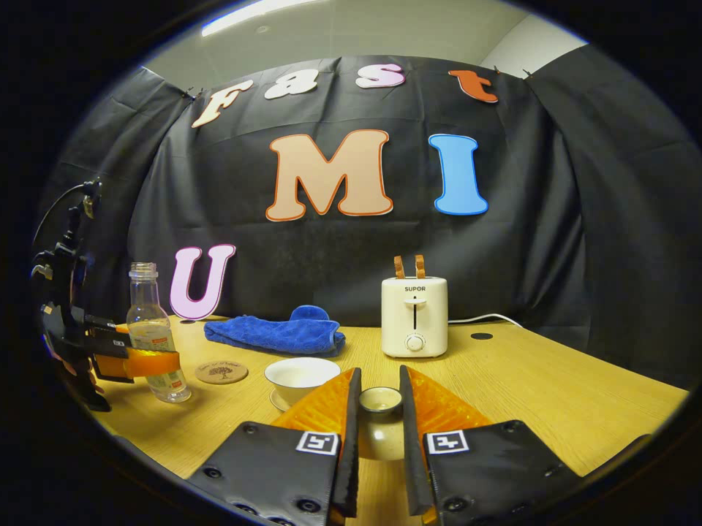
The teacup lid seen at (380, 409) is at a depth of 10 cm.
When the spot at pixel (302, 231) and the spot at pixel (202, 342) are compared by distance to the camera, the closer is the spot at pixel (202, 342).
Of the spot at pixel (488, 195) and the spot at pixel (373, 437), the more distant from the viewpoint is the spot at pixel (488, 195).
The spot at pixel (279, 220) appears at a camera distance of 72 cm.
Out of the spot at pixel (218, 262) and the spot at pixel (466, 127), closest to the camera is the spot at pixel (466, 127).
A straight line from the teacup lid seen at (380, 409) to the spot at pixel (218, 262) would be 88 cm long.
